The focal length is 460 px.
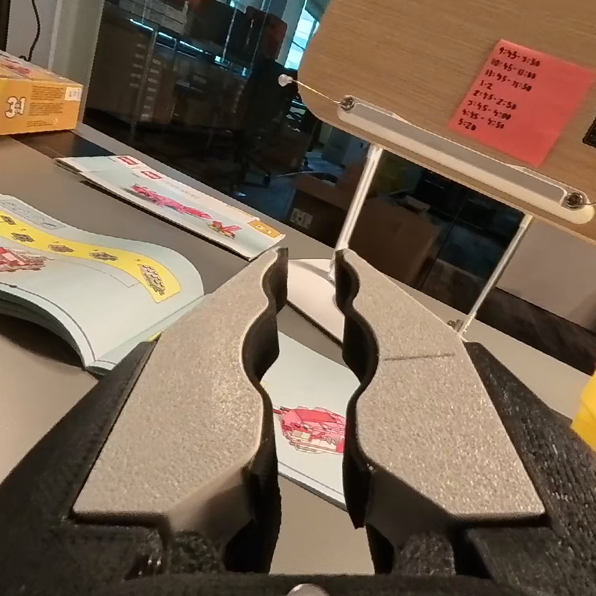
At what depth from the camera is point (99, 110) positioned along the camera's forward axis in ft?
11.881

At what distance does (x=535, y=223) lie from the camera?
3.583m

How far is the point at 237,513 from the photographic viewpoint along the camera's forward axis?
2.85 inches

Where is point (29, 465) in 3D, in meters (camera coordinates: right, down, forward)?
(-0.041, 0.026, 0.073)

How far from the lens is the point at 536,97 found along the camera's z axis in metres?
0.340

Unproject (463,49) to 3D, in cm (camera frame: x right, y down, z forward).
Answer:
(13.5, -20.0, 36.3)

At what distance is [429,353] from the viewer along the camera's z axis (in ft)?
0.300

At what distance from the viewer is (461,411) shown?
0.079 meters

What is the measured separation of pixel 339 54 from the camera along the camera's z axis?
0.403m

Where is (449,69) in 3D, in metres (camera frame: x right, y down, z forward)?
(0.124, -0.185, 0.366)

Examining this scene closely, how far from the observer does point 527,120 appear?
0.341 meters

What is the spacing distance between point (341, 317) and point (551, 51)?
0.262 m

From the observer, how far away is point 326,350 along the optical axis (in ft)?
1.138
